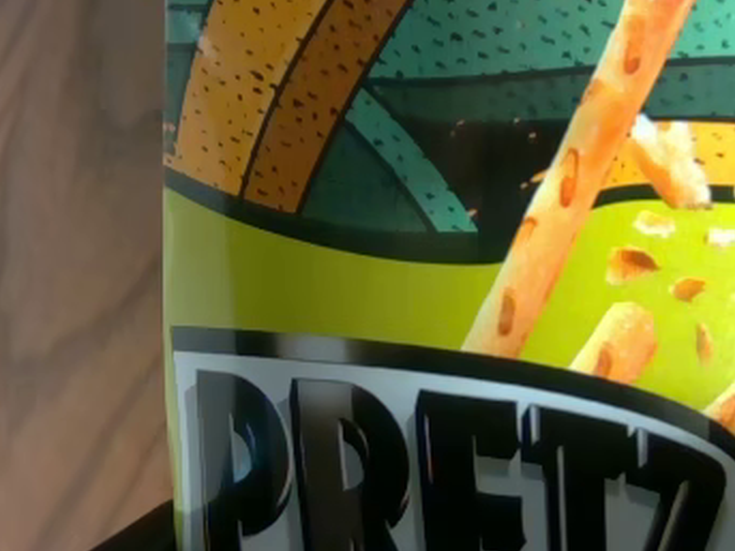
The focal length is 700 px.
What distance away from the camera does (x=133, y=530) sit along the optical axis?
8.4 cm

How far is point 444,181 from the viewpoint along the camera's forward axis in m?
0.065

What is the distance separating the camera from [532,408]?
6.3cm

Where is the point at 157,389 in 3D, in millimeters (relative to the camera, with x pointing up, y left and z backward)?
(-35, 63, -219)

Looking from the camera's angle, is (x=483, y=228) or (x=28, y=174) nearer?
(x=483, y=228)

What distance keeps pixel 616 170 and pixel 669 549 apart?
36 mm

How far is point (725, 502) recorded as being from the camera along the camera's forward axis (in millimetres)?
60

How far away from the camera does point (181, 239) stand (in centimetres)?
7.1

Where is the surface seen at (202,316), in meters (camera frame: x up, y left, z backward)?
(-0.004, 0.016, -0.071)

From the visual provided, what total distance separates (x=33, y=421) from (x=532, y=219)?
221 millimetres

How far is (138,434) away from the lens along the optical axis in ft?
0.731

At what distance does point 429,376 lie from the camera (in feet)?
0.214

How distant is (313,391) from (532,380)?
2.1 centimetres

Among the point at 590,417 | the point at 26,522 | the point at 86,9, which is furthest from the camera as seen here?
the point at 26,522

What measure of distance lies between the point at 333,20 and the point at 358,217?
1.9 cm

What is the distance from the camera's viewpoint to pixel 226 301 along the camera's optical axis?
0.229 ft

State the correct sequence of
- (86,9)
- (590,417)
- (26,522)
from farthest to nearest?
(26,522) → (86,9) → (590,417)

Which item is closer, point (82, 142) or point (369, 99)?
point (369, 99)

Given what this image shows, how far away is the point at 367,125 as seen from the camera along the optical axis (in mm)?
66

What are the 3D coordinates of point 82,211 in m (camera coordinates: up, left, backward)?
(0.020, 0.087, -0.227)
